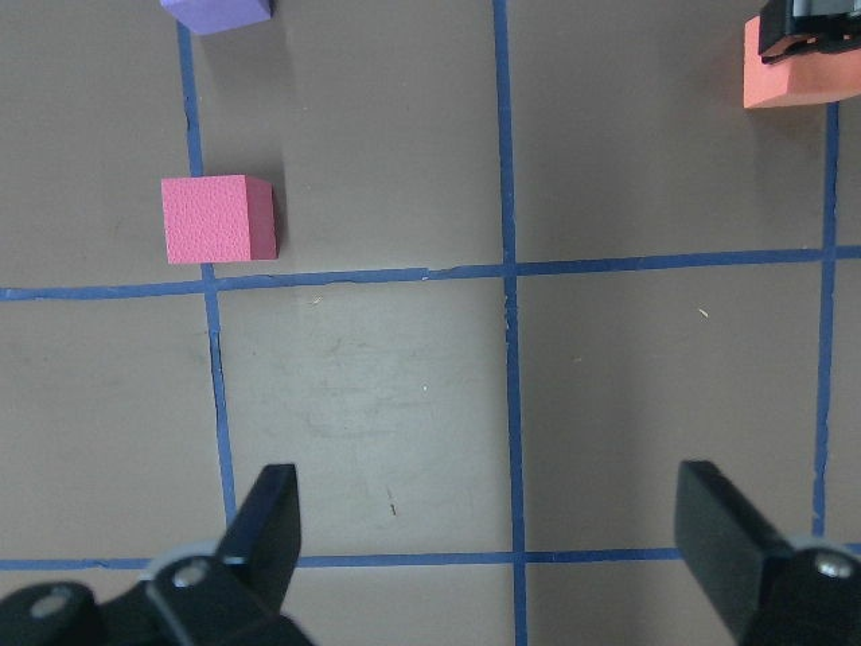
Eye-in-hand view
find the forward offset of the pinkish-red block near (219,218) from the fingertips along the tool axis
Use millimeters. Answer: about 294 millimeters
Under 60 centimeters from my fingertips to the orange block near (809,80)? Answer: yep
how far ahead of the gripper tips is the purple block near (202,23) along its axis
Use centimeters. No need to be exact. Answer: about 34 centimeters
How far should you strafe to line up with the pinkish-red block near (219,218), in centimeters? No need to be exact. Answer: 17 centimeters left
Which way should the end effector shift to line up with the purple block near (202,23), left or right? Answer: left
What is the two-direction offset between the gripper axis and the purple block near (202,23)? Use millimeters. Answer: 195 millimeters left; 190 millimeters up
